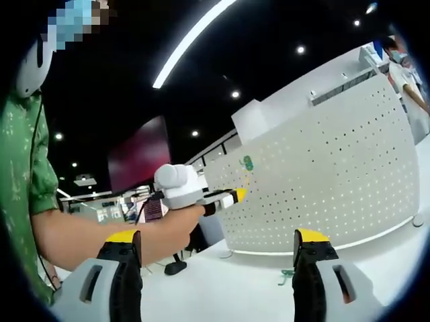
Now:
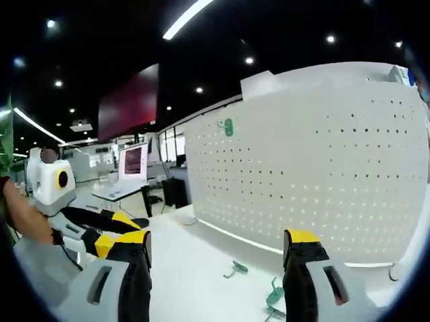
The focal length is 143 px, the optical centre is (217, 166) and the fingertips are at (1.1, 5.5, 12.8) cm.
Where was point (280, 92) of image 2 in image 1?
[284, 124]
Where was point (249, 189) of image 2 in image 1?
[270, 210]
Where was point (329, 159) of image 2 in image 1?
[332, 163]
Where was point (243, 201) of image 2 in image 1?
[267, 222]
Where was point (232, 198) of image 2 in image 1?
[257, 222]
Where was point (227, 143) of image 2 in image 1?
[249, 176]
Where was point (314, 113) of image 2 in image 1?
[313, 133]
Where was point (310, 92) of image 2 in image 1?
[306, 117]
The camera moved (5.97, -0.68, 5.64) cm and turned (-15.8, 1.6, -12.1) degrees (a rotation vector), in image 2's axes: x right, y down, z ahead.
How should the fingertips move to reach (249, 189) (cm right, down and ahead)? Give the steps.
Same point in image 1: (270, 210)
Lens distortion: too large to triangulate
Estimated depth ~ 33.1 cm
Right of the camera ~ 7.7 cm
Down from the camera ~ 5.6 cm
Offset = (right, down, depth) - fingertips = (7.7, 5.6, 33.1) - (1.1, 5.5, 12.8) = (6.6, 0.1, 20.3) cm
Would closing now pinch that exact spot? no
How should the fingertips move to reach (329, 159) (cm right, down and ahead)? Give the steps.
Same point in image 1: (332, 163)
Lens distortion: too large to triangulate
Estimated depth ~ 19.2 cm
Right of the camera ~ 19.7 cm
Down from the camera ~ -1.2 cm
Offset = (right, down, depth) - fingertips = (19.7, -1.2, 19.2) - (1.1, 5.5, 12.8) = (18.6, -6.7, 6.4) cm
Would closing now pinch that exact spot? no
